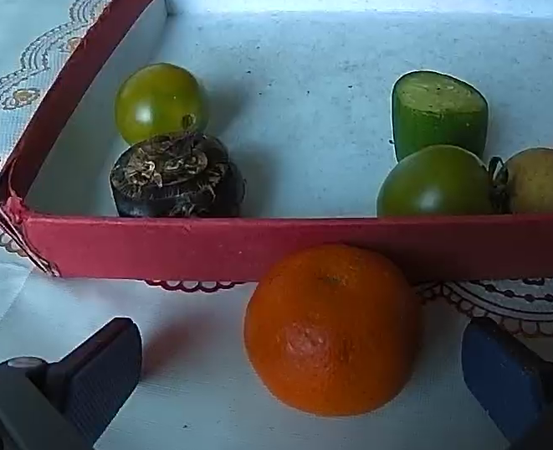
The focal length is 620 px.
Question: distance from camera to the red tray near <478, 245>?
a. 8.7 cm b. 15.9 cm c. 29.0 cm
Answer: b

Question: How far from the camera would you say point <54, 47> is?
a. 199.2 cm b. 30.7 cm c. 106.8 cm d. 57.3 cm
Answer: b

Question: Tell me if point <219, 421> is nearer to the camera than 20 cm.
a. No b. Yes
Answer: b

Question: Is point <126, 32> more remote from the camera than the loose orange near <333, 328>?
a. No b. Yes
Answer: b

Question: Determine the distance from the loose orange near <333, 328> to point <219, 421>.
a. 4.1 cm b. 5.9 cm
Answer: a

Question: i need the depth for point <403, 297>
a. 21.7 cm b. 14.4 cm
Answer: b

